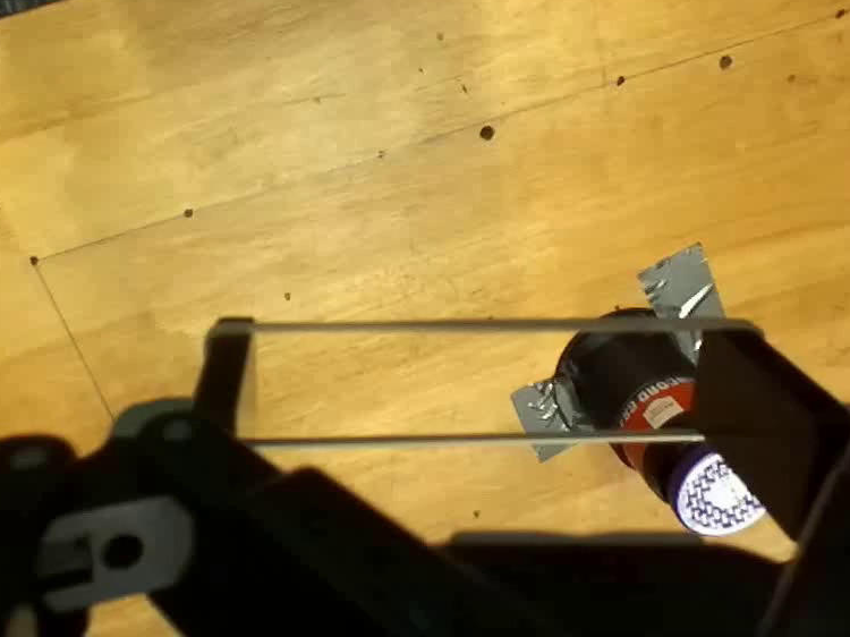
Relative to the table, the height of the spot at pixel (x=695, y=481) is 0.113 m.
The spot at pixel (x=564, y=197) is 0.000 m above the table.
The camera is 0.505 m above the table.
